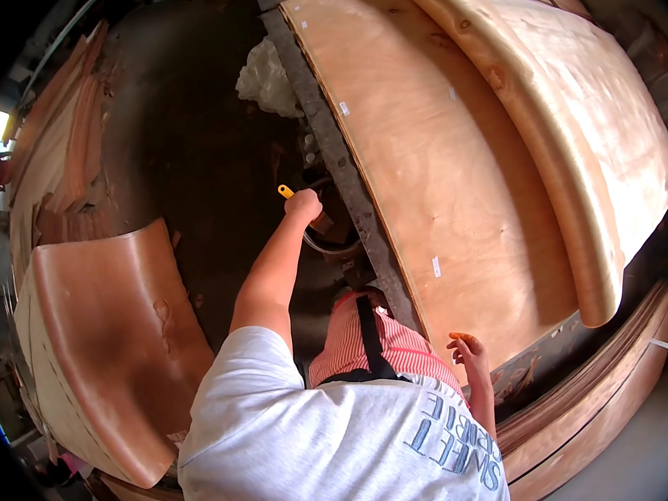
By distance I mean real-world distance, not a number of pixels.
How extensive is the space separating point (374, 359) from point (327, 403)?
21.5 cm

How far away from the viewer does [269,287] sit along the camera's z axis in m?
0.353

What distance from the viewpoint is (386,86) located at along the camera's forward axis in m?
0.515

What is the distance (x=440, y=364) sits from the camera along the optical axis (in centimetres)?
41.3

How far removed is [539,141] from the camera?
1.394 ft

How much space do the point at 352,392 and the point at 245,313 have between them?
17.0 centimetres

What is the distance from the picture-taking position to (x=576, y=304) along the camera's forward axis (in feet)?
1.738

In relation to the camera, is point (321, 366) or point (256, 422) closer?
point (256, 422)

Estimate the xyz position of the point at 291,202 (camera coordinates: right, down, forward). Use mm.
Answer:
(-92, -103, 540)

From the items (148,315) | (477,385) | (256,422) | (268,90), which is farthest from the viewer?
(148,315)

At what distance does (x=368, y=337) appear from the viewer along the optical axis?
45.3 cm

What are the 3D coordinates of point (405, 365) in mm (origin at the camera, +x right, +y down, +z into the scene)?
(113, 186, 375)

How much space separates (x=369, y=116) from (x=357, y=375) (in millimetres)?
527

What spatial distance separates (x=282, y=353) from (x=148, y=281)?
152.8cm

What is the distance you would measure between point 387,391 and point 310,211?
0.373 metres

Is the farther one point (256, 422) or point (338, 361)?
point (338, 361)

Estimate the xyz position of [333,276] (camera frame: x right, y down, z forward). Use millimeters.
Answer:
(-3, 130, 1263)

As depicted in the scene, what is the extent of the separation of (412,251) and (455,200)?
0.509ft

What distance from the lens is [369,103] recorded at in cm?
52.3

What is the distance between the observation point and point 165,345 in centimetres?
127.1

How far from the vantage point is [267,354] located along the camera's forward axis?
0.234m

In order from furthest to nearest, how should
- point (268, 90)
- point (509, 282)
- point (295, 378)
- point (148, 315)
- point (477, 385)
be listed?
point (148, 315), point (268, 90), point (509, 282), point (477, 385), point (295, 378)

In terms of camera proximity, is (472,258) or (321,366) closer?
(321,366)
